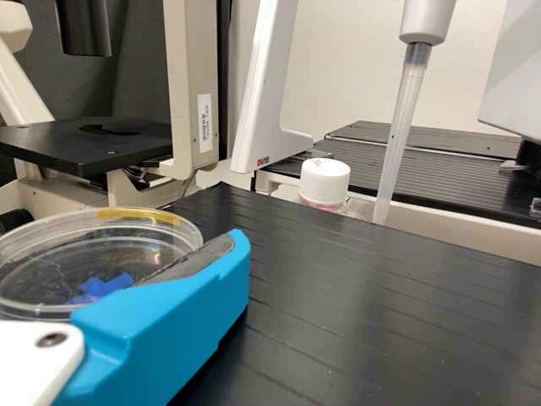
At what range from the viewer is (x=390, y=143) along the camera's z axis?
0.330 m

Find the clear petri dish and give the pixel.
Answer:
(51, 255)

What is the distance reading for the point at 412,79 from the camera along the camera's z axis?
0.314 meters

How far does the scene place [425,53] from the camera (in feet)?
1.007
